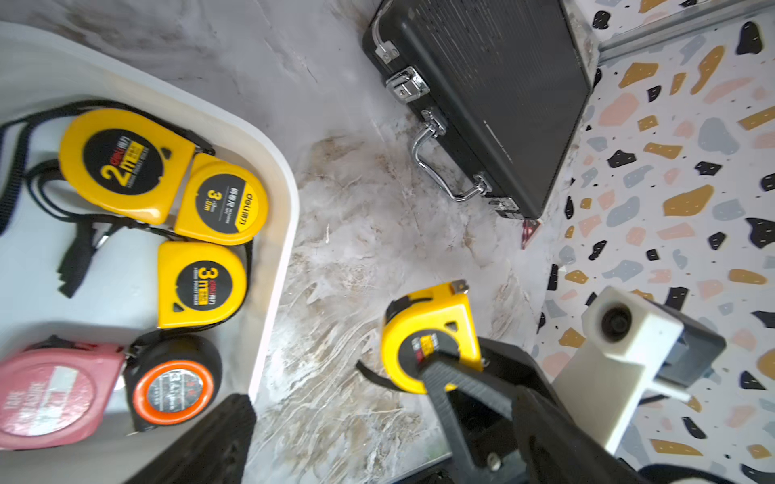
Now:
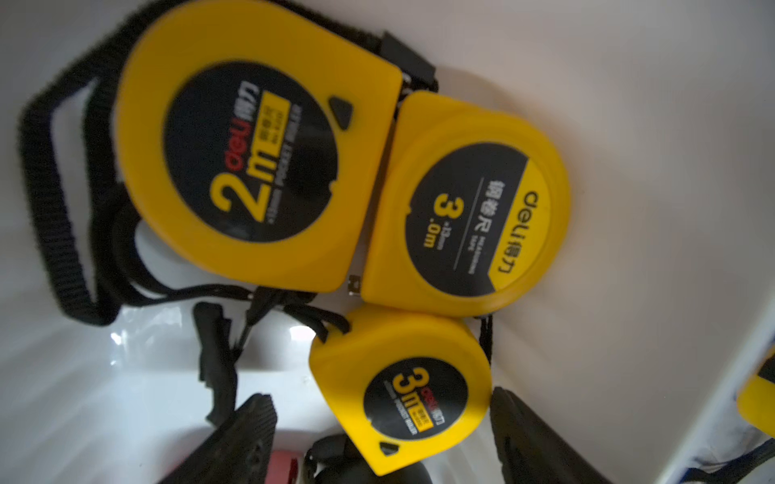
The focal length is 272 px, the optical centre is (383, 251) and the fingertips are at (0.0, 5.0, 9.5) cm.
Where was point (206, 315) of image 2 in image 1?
[86, 223]
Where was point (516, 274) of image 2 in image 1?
[247, 225]
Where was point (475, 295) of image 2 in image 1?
[229, 233]
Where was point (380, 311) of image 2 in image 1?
[186, 237]
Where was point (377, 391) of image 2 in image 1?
[188, 272]
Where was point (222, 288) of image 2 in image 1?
[95, 216]
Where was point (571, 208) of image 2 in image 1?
[269, 205]
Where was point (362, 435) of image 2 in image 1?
[166, 295]
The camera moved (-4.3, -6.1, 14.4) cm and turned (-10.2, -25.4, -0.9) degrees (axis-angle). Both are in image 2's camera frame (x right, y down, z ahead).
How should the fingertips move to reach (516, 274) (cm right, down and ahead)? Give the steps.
Same point in image 1: (247, 225)
Lens distortion: small
Corrected for the turn = (247, 225) rotated by (10.2, 25.4, 0.9) degrees = (376, 179)
Shift in x = 376 - 516 = -140 px
Pixels from centre = 376 - 383 = -7 px
Depth = (focal length * move right - pixels from centre * move ahead) / shift = (272 * (-4.3) - (-7) * 14.4) / (-140) = (-1169.6 - (-100.8)) / (-140) = -1068.8 / (-140) = 7.6 cm
Right of the camera = (x - centre x) * depth / focal length = (516 - 383) * 7.6 / 272 = 3.7 cm
Down from the camera = (y - centre y) * depth / focal length = (274 - 251) * 7.6 / 272 = 0.6 cm
Offset = (right, down, depth) - fingertips = (3.7, 0.6, 7.6) - (0.0, 5.0, 9.5) = (3.7, -4.4, -1.9) cm
If I closed now, would that point be between the fingertips? no
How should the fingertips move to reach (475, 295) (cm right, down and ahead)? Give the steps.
Same point in image 1: (229, 233)
Lens distortion: small
Corrected for the turn = (229, 233) rotated by (10.2, 25.4, 0.9) degrees = (362, 187)
Shift in x = 362 - 475 = -113 px
Pixels from centre = 362 - 383 = -21 px
Depth = (focal length * move right - pixels from centre * move ahead) / shift = (272 * (-4.3) - (-21) * 14.4) / (-113) = (-1169.6 - (-302.4)) / (-113) = -867.2 / (-113) = 7.7 cm
Right of the camera = (x - centre x) * depth / focal length = (475 - 383) * 7.7 / 272 = 2.6 cm
Down from the camera = (y - centre y) * depth / focal length = (295 - 251) * 7.7 / 272 = 1.2 cm
Offset = (right, down, depth) - fingertips = (2.6, 1.2, 7.7) - (0.0, 5.0, 9.5) = (2.6, -3.8, -1.8) cm
If I closed now, would that point be between the fingertips? no
